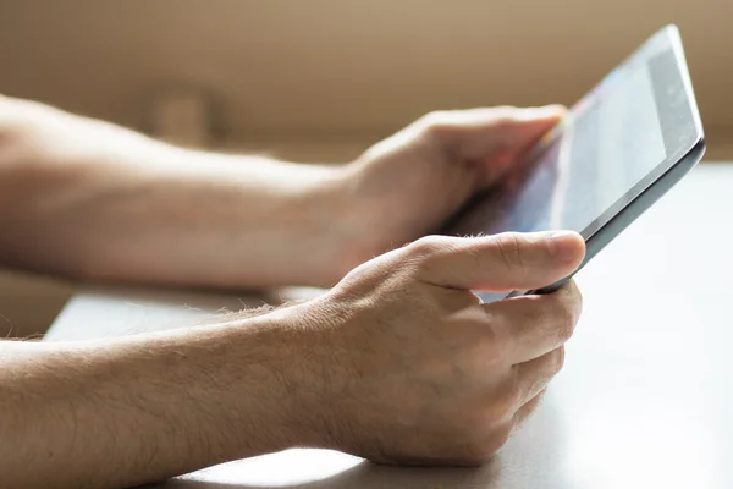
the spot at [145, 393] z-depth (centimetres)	63.2
